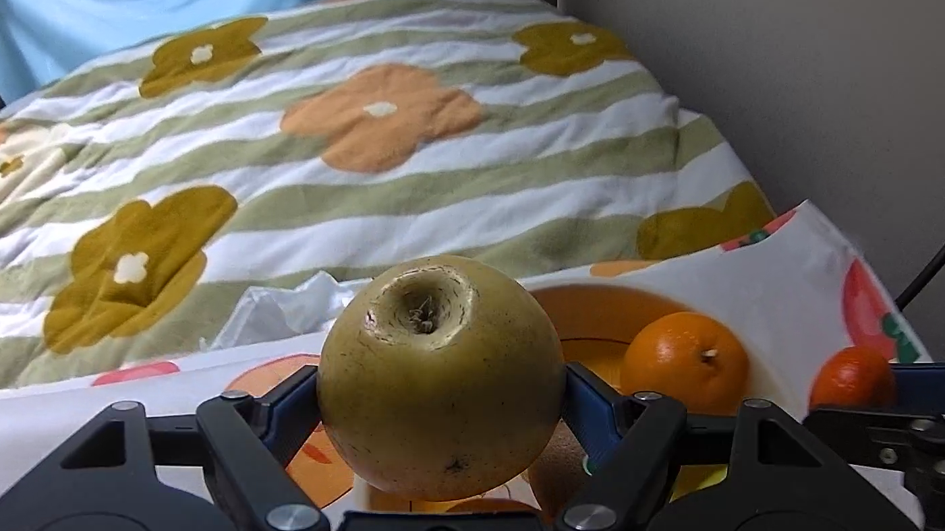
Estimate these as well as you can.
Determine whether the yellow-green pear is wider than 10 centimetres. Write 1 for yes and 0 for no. 0
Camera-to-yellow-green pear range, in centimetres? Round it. 11 centimetres
